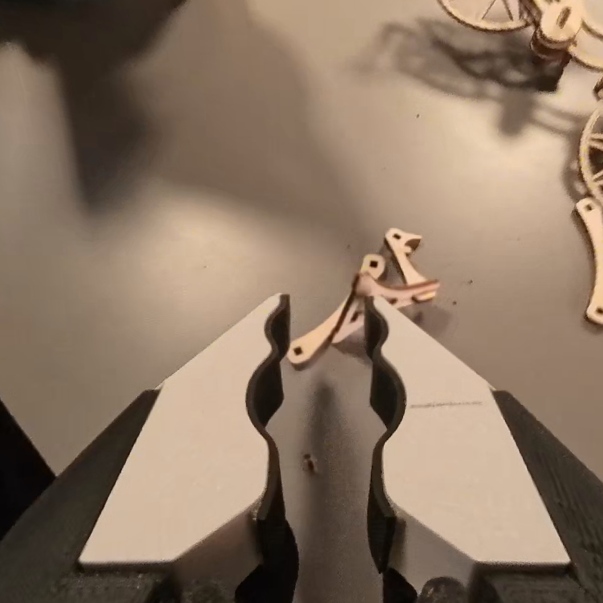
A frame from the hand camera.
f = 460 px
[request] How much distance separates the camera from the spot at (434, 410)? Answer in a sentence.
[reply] The spot at (434, 410) sits about 8.7cm away.
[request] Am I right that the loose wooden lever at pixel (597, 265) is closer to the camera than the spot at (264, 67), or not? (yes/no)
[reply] Yes.
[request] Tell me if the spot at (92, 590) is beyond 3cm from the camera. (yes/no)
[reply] Yes.
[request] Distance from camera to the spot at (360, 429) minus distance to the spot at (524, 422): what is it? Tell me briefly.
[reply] Looks like 8.0cm.
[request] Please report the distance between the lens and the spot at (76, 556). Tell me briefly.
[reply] Maybe 6.3cm.
